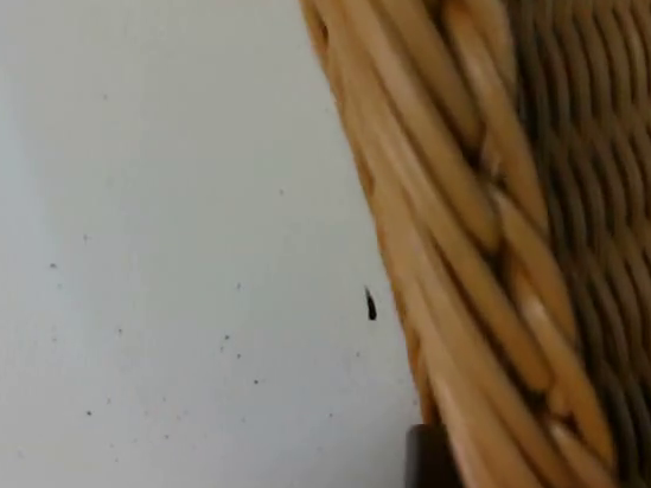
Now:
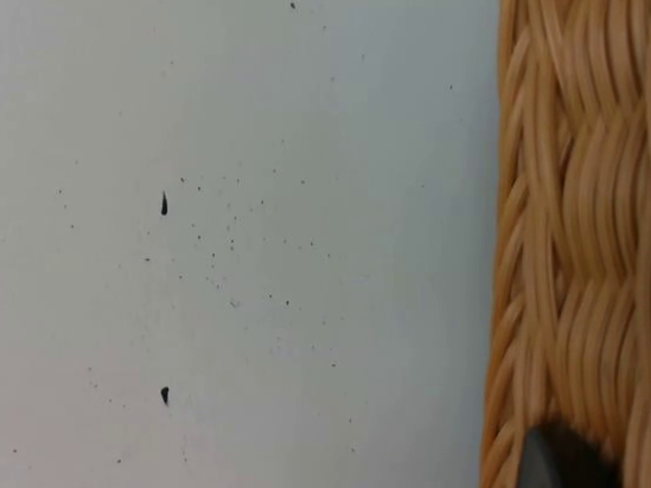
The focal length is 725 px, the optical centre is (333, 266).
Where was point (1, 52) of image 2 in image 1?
[93, 155]
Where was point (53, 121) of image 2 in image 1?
[193, 234]
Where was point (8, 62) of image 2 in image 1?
[107, 166]
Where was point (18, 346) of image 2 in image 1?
out of view
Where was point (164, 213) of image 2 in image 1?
[373, 318]
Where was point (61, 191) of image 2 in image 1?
[228, 333]
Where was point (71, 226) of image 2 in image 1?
[255, 380]
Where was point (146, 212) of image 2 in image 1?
[350, 323]
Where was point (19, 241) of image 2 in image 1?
[191, 426]
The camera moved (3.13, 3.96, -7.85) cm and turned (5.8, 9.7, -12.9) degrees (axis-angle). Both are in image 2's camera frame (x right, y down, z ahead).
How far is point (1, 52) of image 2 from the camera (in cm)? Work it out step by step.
Match in image 1: (93, 155)
Lens distortion: small
With the camera's turn undone = (93, 155) rotated by (-5.8, -9.7, 12.9) degrees = (-22, 156)
Parallax in y = 156 - 52 = 104 px
Pixels from centre = 156 - 266 = -110 px
Depth = (focal length × move down - pixels from centre × move ahead) / parallax = (725 × 3.96 - (-110) × (-7.85)) / 104 = (2871 - 863.5) / 104 = 2007.5 / 104 = 19.3 cm
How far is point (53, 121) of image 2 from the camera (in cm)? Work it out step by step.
Match in image 1: (193, 234)
Lens distortion: small
With the camera's turn undone = (193, 234) rotated by (-5.8, -9.7, 12.9) degrees = (64, 261)
Parallax in y = 261 - 121 = 140 px
Pixels from centre = 261 - 266 = -5 px
Depth = (focal length × move down - pixels from centre × move ahead) / parallax = (725 × 3.96 - (-5) × (-7.85)) / 140 = (2871 - 39.25) / 140 = 2831.75 / 140 = 20.2 cm
